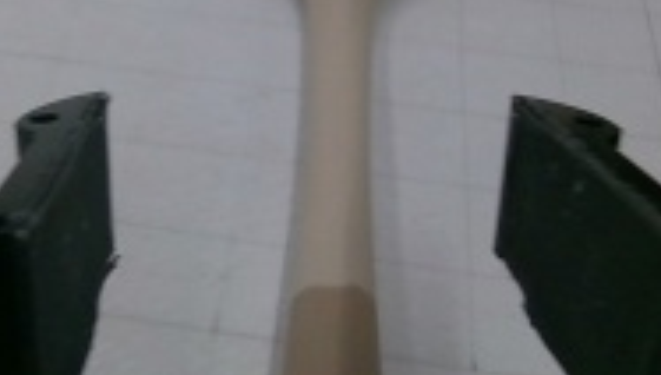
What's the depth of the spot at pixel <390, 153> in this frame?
Depth: 6.7 in.
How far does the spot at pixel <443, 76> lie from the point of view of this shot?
7.2 in.
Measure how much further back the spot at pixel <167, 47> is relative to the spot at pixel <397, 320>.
Close to 1.0 in.
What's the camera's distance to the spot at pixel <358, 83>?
Roughly 6.9 in.
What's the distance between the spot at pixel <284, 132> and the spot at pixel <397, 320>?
I'd say 1.9 in.
